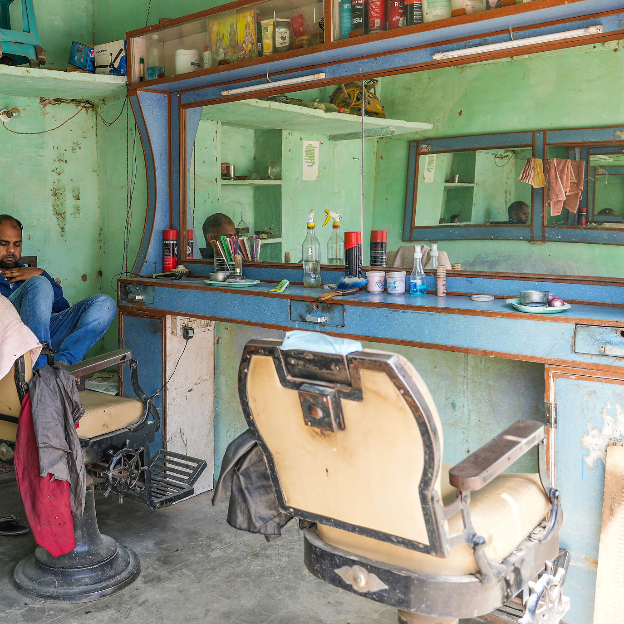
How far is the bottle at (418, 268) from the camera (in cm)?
302.0
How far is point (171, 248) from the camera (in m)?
4.013
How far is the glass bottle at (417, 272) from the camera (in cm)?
302.0
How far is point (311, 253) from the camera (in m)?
3.325
